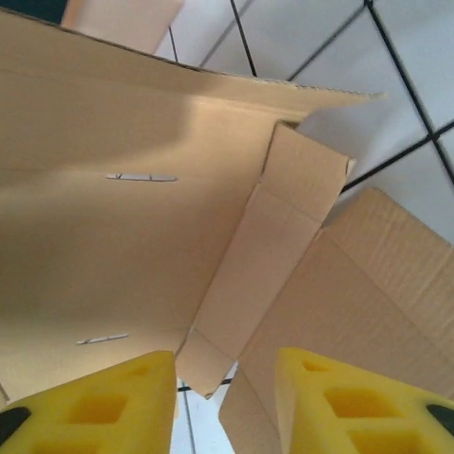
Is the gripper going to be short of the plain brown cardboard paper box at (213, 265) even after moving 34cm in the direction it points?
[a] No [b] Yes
a
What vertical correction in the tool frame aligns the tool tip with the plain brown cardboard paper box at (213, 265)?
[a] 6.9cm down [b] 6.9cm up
a
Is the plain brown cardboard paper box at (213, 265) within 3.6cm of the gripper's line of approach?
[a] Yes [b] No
b
